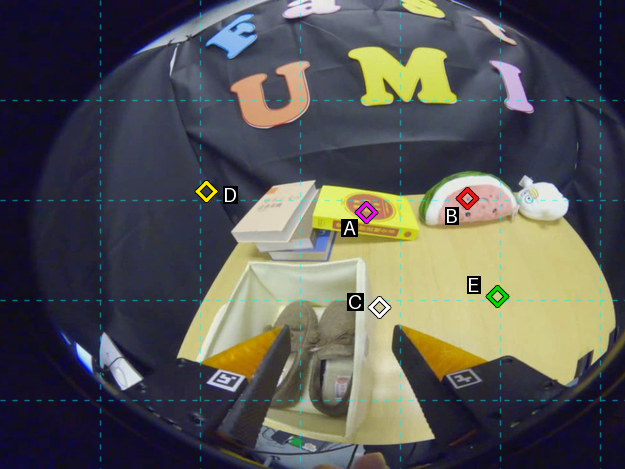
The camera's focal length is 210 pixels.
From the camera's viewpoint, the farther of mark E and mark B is mark B.
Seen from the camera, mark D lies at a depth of 92.9 cm.
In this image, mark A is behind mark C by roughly 16.1 cm.
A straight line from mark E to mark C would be 24.9 cm long.
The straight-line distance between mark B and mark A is 27.5 cm.
